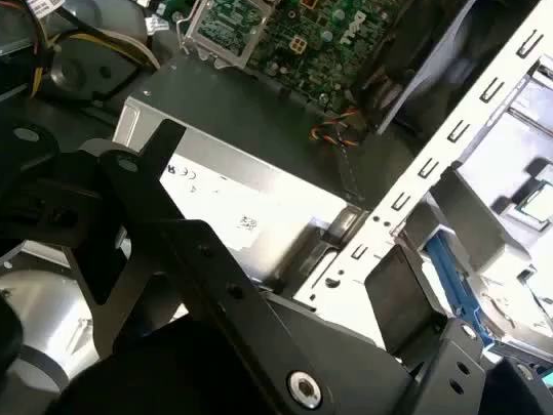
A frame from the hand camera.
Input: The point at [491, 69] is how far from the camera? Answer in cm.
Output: I'd say 17.6 centimetres.
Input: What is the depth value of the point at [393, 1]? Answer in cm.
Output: About 30.2 centimetres from the camera.
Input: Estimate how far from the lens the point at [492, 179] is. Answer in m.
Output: 0.389 metres.
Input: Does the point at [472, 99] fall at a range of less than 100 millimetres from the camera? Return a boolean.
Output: False
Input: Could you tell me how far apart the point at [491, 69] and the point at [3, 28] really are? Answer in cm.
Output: The distance is about 30.2 centimetres.
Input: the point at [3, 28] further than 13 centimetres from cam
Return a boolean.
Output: True
